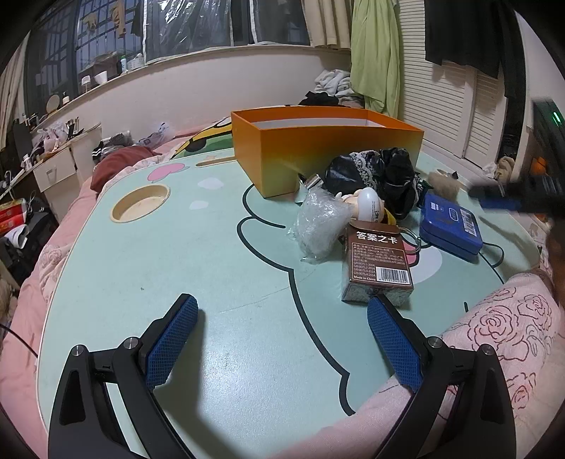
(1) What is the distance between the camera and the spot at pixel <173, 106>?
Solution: 111.7 cm
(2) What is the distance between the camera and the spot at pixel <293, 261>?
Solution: 14.6 cm
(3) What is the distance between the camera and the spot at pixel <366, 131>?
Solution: 19.4 cm
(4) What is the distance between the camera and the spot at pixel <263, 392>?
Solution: 8.1 cm
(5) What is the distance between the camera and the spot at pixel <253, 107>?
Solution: 128.4 cm
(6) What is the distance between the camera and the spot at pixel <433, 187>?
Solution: 19.4 cm
